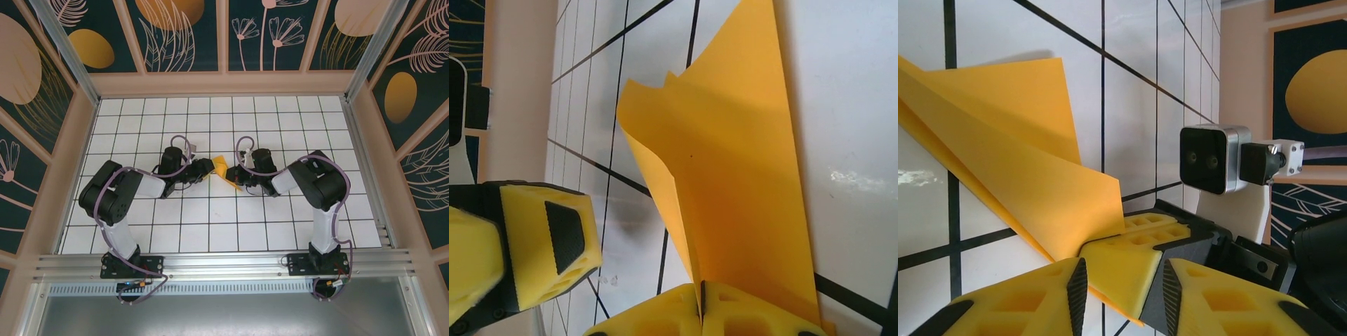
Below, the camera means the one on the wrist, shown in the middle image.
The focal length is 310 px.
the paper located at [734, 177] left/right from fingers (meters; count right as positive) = +0.011
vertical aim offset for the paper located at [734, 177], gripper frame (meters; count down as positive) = -0.031
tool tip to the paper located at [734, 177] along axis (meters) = 0.023
